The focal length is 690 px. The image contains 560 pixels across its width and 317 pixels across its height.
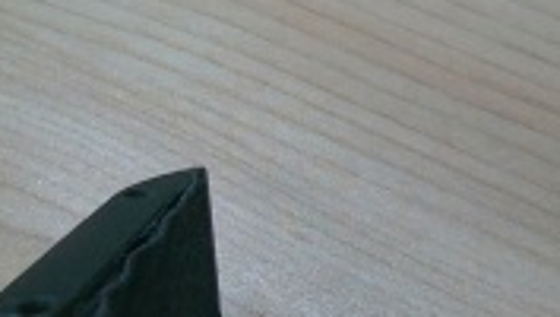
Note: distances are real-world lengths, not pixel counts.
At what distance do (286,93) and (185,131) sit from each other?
20 mm

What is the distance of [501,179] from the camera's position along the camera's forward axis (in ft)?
0.389

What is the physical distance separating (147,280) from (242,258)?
4.4 centimetres

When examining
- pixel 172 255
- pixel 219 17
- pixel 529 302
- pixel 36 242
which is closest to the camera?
pixel 172 255

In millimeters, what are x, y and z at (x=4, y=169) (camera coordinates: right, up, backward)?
(-48, -2, -137)

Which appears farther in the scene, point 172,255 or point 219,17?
point 219,17

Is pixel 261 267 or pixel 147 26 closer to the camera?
pixel 261 267

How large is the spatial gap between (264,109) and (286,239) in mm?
28

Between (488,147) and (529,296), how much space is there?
0.029 m

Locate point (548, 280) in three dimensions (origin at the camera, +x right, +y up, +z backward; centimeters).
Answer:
(4.4, -2.0, -10.7)

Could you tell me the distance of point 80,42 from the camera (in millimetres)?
151

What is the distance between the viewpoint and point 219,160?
13.1 centimetres

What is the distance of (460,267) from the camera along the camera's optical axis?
0.365ft

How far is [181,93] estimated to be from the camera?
14.0 centimetres

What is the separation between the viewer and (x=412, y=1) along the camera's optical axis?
5.65 inches

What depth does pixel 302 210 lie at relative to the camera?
12.2 centimetres

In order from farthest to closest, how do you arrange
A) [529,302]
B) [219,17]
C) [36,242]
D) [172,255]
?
1. [219,17]
2. [36,242]
3. [529,302]
4. [172,255]

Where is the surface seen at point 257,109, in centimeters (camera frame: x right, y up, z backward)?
(-0.4, 0.9, -13.5)

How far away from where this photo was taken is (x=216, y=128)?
0.441ft

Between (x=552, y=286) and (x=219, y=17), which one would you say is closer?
(x=552, y=286)

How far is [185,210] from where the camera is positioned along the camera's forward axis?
8.5cm

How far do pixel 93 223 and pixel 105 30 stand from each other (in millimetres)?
81
